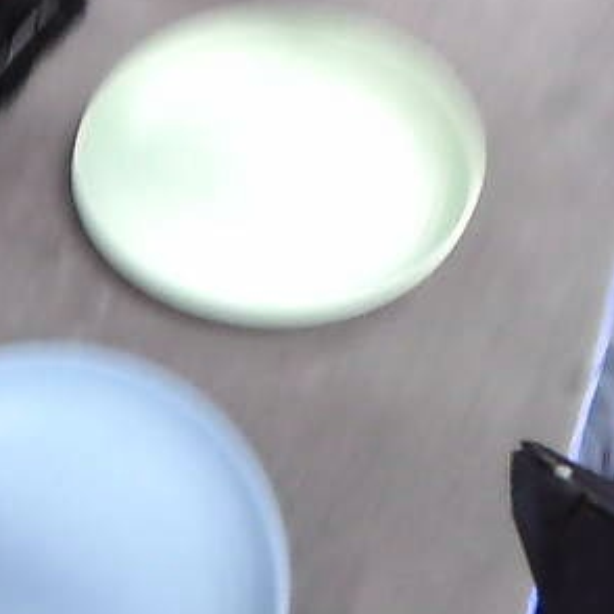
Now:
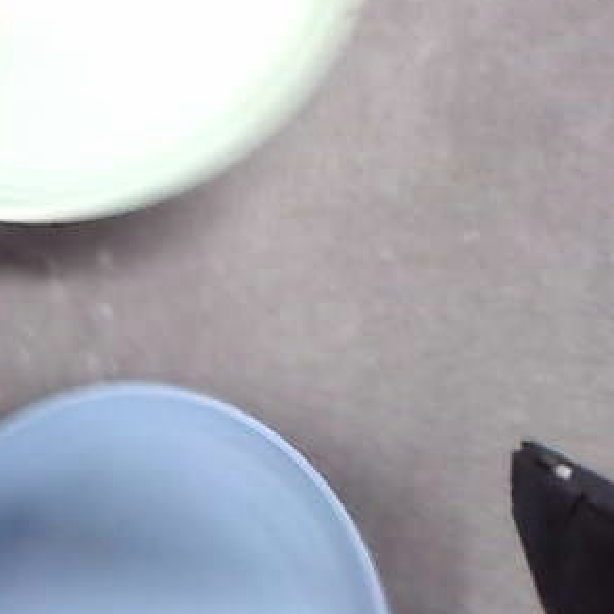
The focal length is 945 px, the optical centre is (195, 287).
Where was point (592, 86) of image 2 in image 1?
[563, 255]
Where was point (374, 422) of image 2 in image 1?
[313, 462]
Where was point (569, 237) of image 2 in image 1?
[515, 363]
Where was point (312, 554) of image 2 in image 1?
[230, 551]
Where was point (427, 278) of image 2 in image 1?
[390, 359]
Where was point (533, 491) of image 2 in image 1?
on the gripper
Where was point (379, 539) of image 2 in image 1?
[289, 559]
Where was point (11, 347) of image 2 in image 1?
[6, 304]
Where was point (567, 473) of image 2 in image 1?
on the gripper
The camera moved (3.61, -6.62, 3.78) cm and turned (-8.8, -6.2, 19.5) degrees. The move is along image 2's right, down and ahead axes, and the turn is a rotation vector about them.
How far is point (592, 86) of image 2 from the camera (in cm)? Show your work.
In image 1: (563, 255)
Lens distortion: small
Corrected for the turn = (563, 255) rotated by (8.8, 6.2, -19.5) degrees = (636, -45)
Disparity in y = -45 - 86 = -131 px
Pixels from centre = -45 - 287 = -332 px
Depth = (focal length × move down - pixels from centre × move ahead) / disparity = (945 × (-6.62) - (-332) × 3.78) / (-131) = (-6255.9 - (-1254.96)) / (-131) = -5000.94 / (-131) = 38.2 cm
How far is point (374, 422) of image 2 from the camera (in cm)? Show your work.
In image 1: (313, 462)
Lens distortion: small
Corrected for the turn = (313, 462) rotated by (8.8, 6.2, -19.5) degrees = (443, 253)
Disparity in y = 253 - 422 = -169 px
Pixels from centre = 253 - 287 = -34 px
Depth = (focal length × move down - pixels from centre × move ahead) / disparity = (945 × (-6.62) - (-34) × 3.78) / (-169) = (-6255.9 - (-128.52)) / (-169) = -6127.38 / (-169) = 36.3 cm
